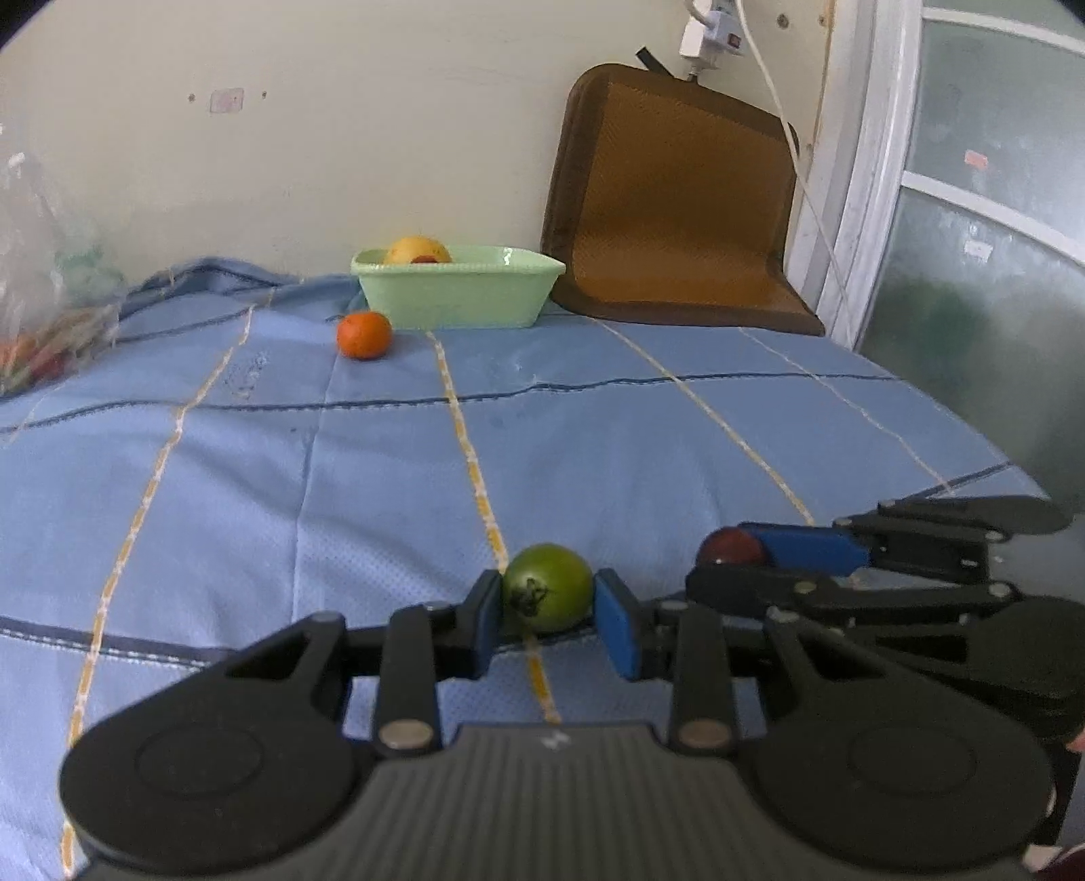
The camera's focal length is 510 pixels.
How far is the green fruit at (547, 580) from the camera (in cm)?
15.0
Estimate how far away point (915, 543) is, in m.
0.151
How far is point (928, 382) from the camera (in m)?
0.524
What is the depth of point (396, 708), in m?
0.065
